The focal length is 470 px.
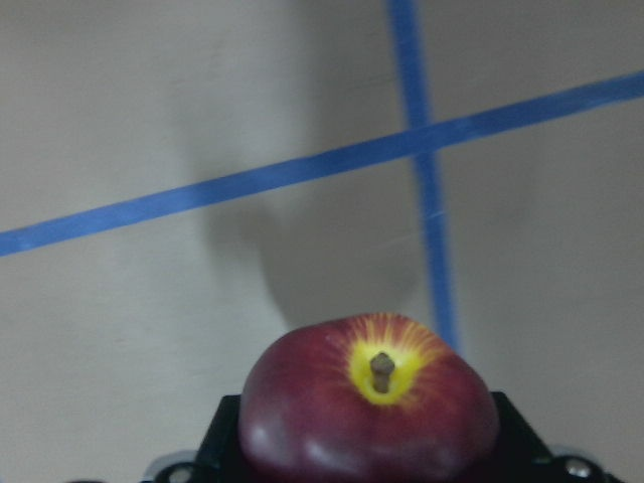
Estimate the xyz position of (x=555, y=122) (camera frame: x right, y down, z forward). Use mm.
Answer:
(94, -49, 189)

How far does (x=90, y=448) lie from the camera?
239mm

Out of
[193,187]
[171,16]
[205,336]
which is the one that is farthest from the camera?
[205,336]

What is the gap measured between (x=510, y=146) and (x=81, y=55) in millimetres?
173

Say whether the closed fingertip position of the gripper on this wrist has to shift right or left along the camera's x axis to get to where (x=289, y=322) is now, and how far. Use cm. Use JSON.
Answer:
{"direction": "left", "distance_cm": 2.9}

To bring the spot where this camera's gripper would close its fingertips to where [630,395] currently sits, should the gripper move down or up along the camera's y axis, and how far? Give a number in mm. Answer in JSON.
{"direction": "down", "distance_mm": 20}

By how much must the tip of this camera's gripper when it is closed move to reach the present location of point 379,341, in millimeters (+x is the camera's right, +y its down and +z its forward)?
(7, -23, 3)

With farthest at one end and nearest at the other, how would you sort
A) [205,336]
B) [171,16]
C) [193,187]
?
[205,336] → [193,187] → [171,16]

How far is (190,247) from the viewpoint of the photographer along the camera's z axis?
204 mm

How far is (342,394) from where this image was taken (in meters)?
0.143

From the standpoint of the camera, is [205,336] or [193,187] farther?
[205,336]

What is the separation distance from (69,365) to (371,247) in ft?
0.506

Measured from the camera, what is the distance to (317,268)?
209mm

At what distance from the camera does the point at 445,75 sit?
0.599 feet

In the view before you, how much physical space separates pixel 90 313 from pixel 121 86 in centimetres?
10.3

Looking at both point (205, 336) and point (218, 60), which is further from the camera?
point (205, 336)

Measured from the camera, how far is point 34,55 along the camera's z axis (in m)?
0.177

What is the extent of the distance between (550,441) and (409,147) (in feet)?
0.572

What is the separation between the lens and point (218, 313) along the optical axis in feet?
0.706

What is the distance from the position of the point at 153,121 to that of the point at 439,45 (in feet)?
0.379

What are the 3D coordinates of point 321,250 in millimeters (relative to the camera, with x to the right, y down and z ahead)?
(-1, 3, 206)

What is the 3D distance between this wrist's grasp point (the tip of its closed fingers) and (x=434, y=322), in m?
0.074

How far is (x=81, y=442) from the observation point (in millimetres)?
237

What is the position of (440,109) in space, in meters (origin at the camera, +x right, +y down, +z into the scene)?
(0.046, -0.054, 0.187)

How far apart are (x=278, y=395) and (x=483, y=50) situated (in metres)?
0.147

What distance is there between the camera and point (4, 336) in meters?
0.216

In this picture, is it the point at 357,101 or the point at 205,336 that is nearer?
the point at 357,101
